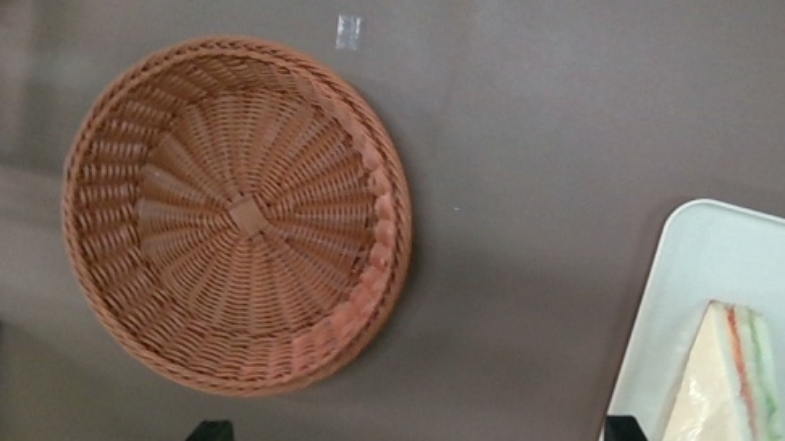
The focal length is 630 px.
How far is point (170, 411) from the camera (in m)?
0.59
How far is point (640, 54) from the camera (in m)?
0.52
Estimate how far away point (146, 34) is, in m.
0.56
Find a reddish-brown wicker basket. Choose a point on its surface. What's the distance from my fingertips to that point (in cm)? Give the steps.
Where the fingertips would meet: pixel (415, 399), depth ≈ 16.3 cm
Reddish-brown wicker basket: pixel (236, 201), depth ≈ 55.1 cm
Ahead = object depth - fingertip depth = 55.1 - 16.3 = 38.8 cm
Right of the fingertips ≈ -18.6 cm
Down from the fingertips ≈ -5.0 cm
Straight-line distance = √(ahead² + right² + down²) = √(38.8² + (-18.6)² + (-5.0)²) = 43.3 cm
